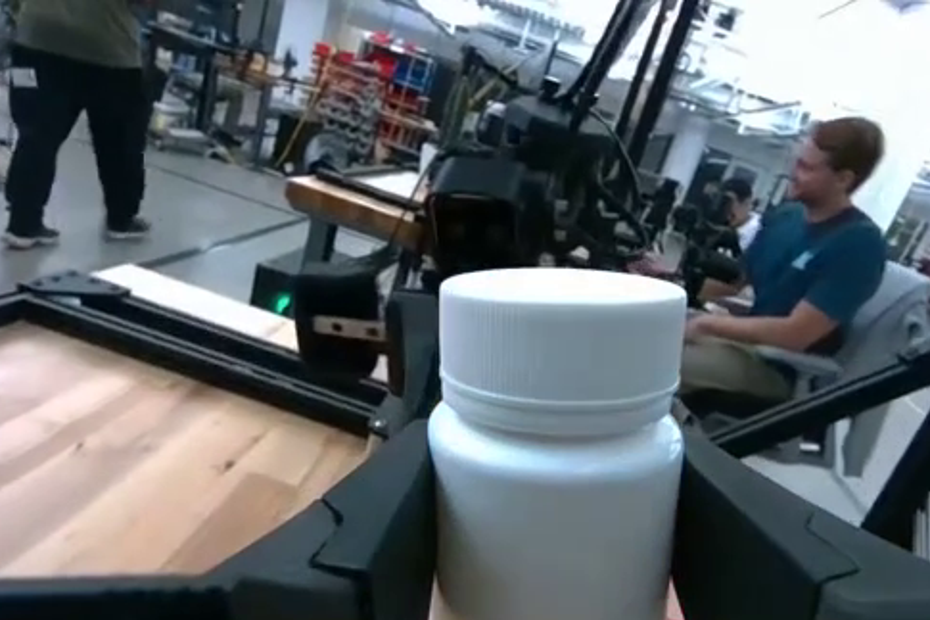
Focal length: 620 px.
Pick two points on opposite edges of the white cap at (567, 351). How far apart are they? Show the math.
Real size ≈ 3.4 cm
Edge pixels: (441, 351), (681, 351)
Size in the image = 681 - 441 = 240 px
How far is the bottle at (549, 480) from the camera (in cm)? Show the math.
Real size ≈ 3.4 cm
Edge pixels: (438, 478), (678, 484)
Size in the image = √((678 - 438)² + (484 - 478)²) = 240 px
Distance from the camera = focal length × real size / size in the image = 620 × 3.4 / 240 = 8.8 cm
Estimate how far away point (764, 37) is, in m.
4.378
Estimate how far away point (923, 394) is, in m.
0.471
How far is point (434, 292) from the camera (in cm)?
30.3
